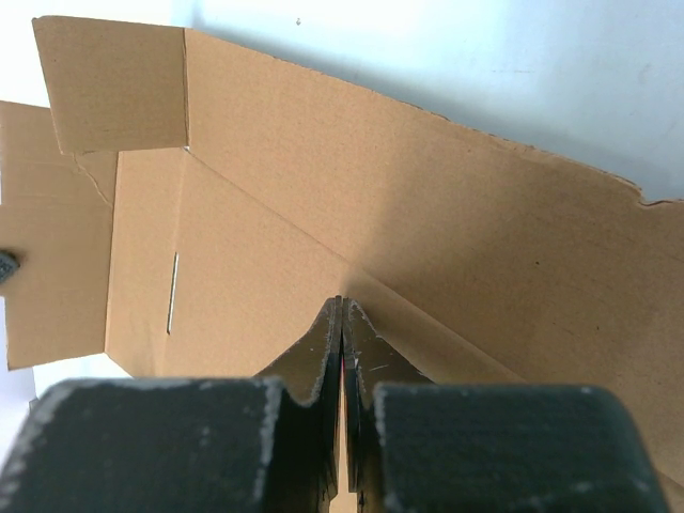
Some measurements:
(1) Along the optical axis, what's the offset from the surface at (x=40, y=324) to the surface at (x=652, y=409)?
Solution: -18.8 centimetres
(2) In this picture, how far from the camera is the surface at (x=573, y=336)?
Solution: 10.1 centimetres
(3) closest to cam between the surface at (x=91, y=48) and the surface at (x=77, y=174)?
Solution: the surface at (x=91, y=48)
